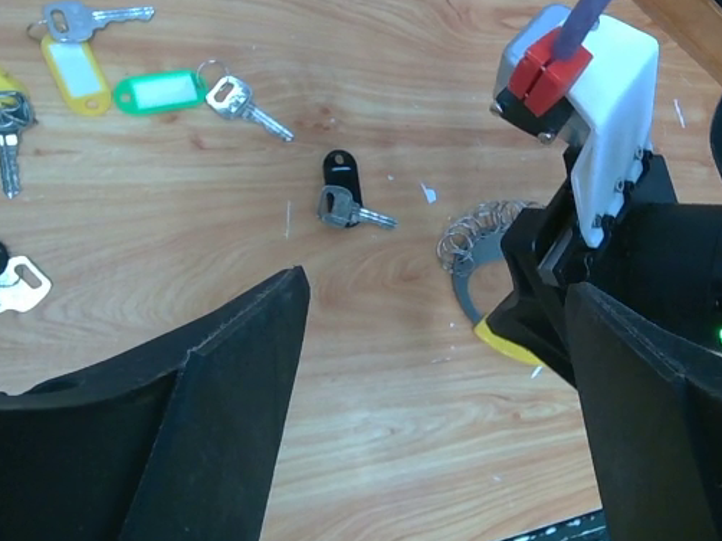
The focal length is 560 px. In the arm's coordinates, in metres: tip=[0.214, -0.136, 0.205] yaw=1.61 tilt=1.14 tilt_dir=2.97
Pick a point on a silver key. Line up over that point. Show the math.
Silver key: pixel (3, 115)
Where the gripper would land: (296, 321)
Offset right in the image ≈ -0.154 m
Offset up in the image ≈ 0.095 m
Image right, in the arm's axes = (cos(yaw), sin(yaw)) = (cos(1.61), sin(1.61)) = (-0.039, 0.999)
Image up, in the arm's axes = (-sin(yaw), cos(yaw)) = (-0.999, -0.039)
Move = offset right × image right + offset up × image up = -0.154 × (-0.039, 0.999) + 0.095 × (-0.999, -0.039) = (-0.089, -0.158) m
Target = tip + move = (0.214, -0.136) + (-0.089, -0.158) = (0.125, -0.294) m
Length of the move = √((-0.089)² + (-0.158)²) = 0.181 m
Lined up already (within 0.02 m)? 0.181 ≥ 0.02, so no
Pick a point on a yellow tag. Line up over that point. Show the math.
Yellow tag: pixel (74, 66)
Where the gripper would land: (296, 321)
Offset right in the image ≈ -0.129 m
Offset up in the image ≈ 0.128 m
Image right, in the arm's axes = (cos(yaw), sin(yaw)) = (cos(1.61), sin(1.61)) = (-0.039, 0.999)
Image up, in the arm's axes = (-sin(yaw), cos(yaw)) = (-0.999, -0.039)
Move = offset right × image right + offset up × image up = -0.129 × (-0.039, 0.999) + 0.128 × (-0.999, -0.039) = (-0.123, -0.134) m
Target = tip + move = (0.214, -0.136) + (-0.123, -0.134) = (0.091, -0.270) m
Length of the move = √((-0.123)² + (-0.134)²) = 0.182 m
Lined up already (within 0.02 m)? 0.182 ≥ 0.02, so no
